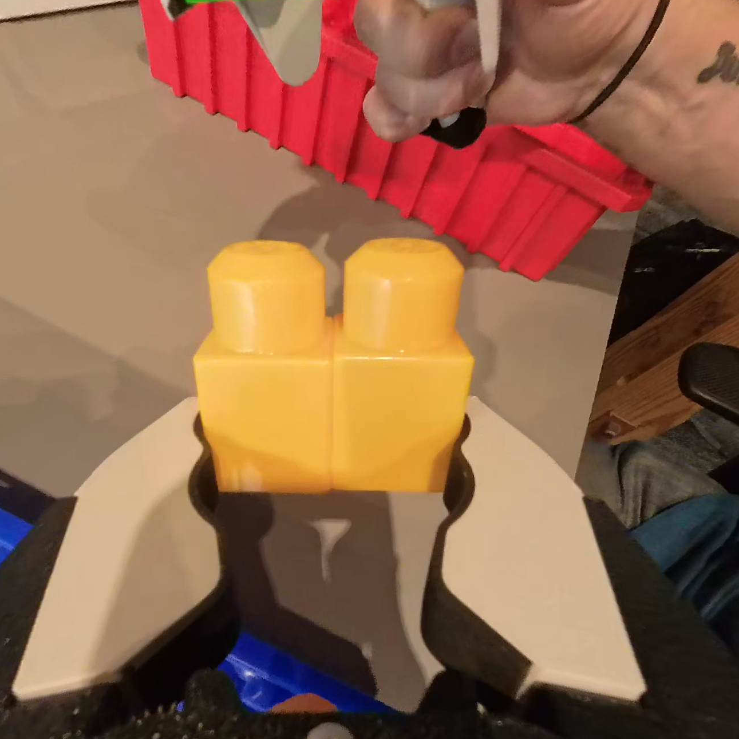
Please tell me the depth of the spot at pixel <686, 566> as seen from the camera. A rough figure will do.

43 centimeters.

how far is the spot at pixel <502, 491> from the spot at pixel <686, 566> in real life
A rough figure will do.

46 centimeters.

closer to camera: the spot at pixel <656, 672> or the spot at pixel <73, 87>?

The spot at pixel <656, 672>.

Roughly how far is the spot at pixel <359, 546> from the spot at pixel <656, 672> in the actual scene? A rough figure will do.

22 centimeters.

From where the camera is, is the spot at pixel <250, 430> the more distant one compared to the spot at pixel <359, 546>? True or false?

False.

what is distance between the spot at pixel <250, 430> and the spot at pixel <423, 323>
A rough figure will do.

5 centimeters.

